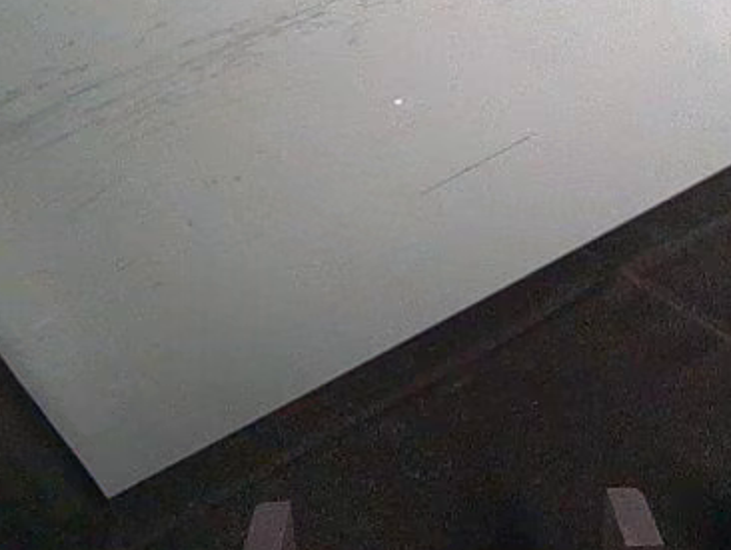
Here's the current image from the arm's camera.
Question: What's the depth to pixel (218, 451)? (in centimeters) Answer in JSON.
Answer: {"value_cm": 43.1}

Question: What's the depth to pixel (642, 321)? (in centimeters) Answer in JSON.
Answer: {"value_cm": 38.0}

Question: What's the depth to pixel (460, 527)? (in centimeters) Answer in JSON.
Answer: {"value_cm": 32.4}

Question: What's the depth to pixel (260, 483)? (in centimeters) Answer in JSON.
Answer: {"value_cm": 39.5}

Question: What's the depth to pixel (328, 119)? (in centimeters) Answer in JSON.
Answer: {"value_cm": 69.5}

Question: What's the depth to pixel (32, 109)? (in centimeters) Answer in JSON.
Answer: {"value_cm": 63.0}

